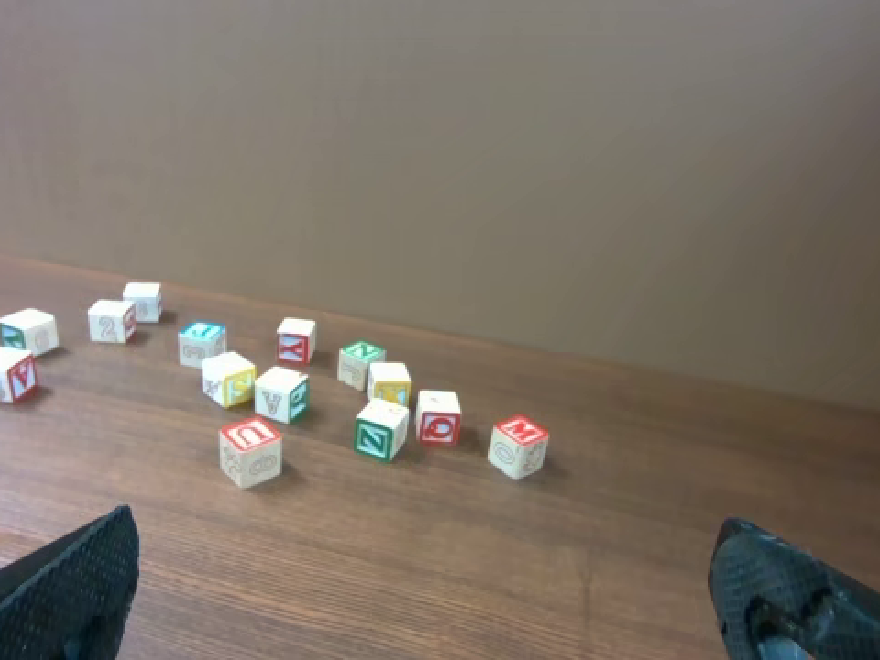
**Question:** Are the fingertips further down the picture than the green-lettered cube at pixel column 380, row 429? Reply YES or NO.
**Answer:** YES

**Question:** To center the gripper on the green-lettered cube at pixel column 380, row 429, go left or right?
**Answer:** Left

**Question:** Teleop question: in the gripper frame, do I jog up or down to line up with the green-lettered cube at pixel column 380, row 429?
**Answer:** Down

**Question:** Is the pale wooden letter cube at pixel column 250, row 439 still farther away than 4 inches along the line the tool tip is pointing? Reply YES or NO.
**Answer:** YES

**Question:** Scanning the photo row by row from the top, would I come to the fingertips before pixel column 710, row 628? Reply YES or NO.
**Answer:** YES

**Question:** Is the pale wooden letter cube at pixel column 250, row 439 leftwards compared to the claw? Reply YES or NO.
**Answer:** YES

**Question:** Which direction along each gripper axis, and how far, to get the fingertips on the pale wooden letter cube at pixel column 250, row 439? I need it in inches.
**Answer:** Left by 4.5 inches, down by 6.0 inches, forward by 9.7 inches

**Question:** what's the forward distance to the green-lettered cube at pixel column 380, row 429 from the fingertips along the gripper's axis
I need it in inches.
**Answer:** 11.1 inches

